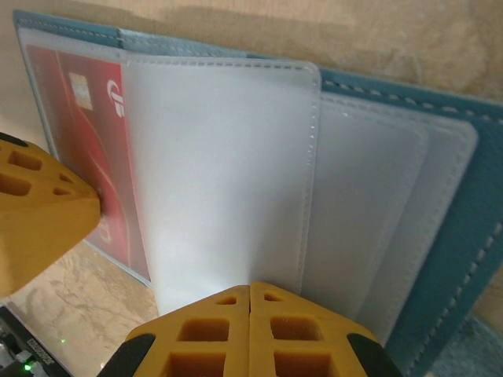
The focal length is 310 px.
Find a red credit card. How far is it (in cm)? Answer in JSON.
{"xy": [79, 88], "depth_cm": 10.6}
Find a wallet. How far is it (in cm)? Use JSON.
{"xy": [343, 188], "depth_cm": 6.8}
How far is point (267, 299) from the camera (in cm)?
8.2
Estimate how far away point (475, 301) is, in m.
0.06
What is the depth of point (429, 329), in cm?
7.0
